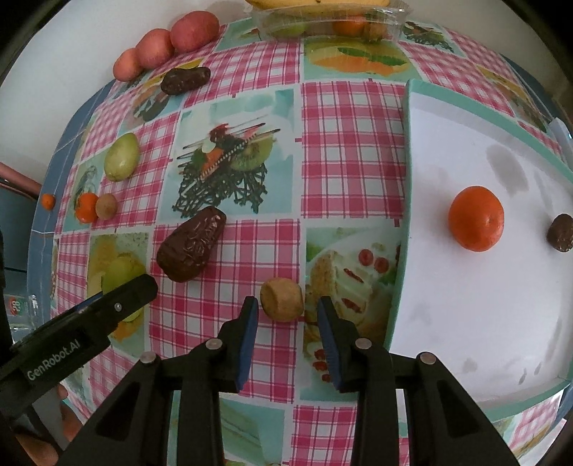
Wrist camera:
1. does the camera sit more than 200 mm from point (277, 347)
no
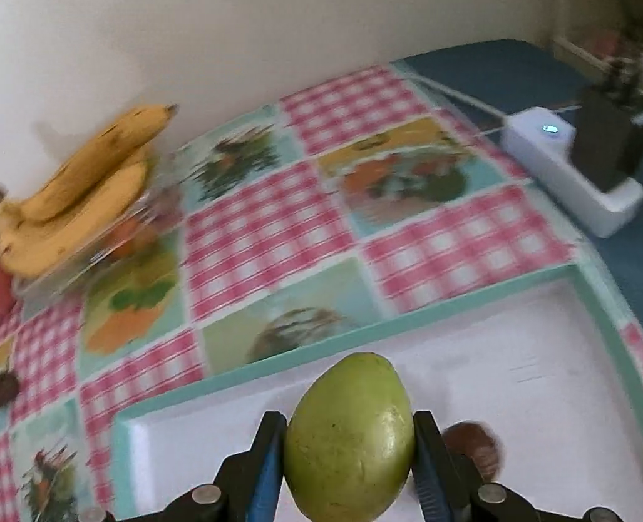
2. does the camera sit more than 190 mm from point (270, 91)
yes
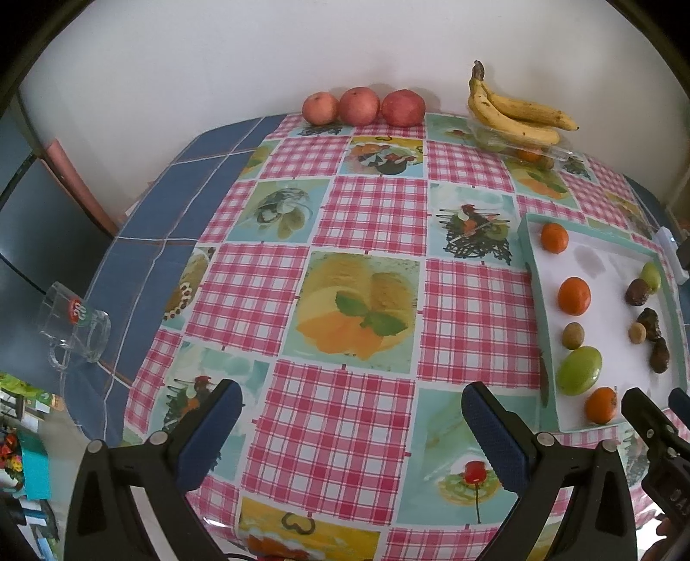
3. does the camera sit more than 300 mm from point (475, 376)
no
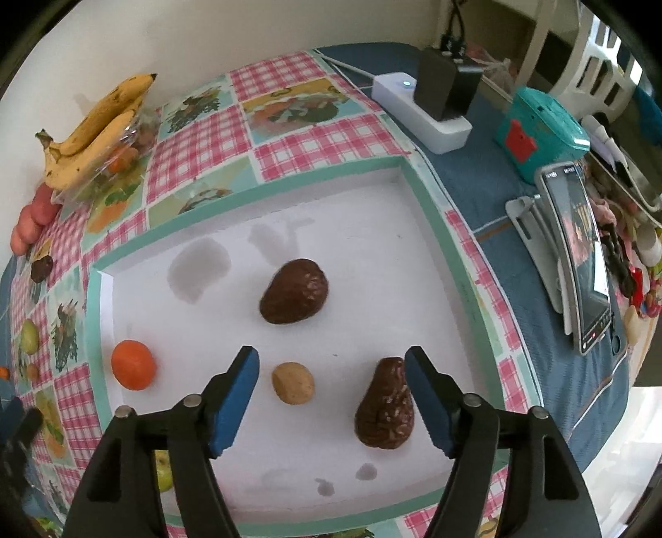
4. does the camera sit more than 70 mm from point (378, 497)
yes
